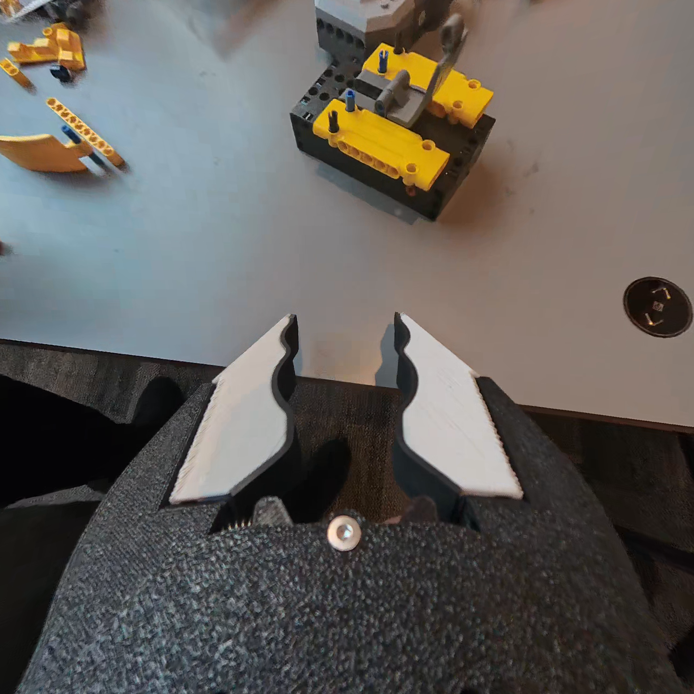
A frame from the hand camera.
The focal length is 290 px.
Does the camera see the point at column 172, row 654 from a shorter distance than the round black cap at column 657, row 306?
Yes
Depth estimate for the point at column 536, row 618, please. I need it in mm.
42 mm
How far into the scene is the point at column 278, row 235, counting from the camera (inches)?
7.1 in
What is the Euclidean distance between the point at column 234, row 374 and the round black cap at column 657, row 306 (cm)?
21.9 cm
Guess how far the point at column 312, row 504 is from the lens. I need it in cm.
68.6 cm
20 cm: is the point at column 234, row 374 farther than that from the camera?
No
